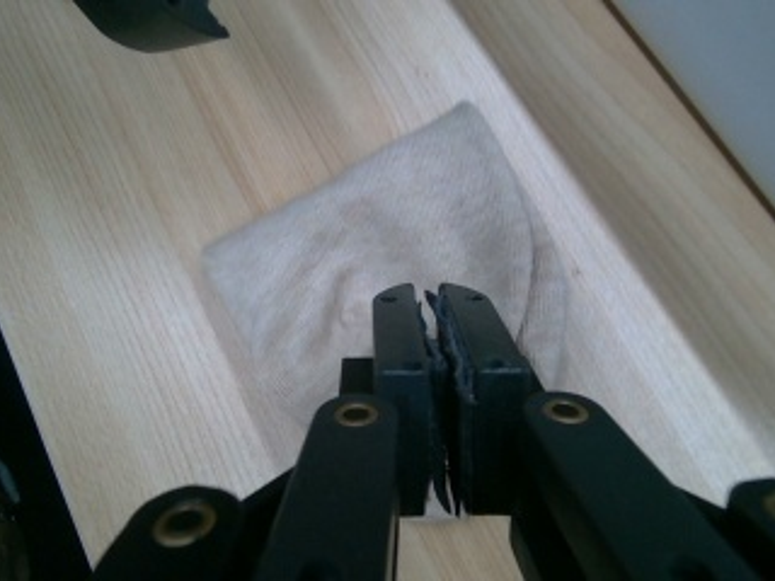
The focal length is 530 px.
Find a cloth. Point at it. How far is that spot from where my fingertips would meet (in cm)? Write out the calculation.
Where the fingertips would meet: pixel (423, 321), depth: about 11.2 cm
Cloth: pixel (422, 219), depth: about 15.6 cm
Forward = object depth - fingertip depth = 15.6 - 11.2 = 4.4 cm
Right of the fingertips: about 0.3 cm
Down from the fingertips: about -2.7 cm
Straight-line distance = sqrt(forward^2 + right^2 + down^2) = sqrt(4.4^2 + 0.3^2 + (-2.7)^2) = 5.2 cm
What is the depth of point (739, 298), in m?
0.15
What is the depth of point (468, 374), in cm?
6.5
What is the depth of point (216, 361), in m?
0.15
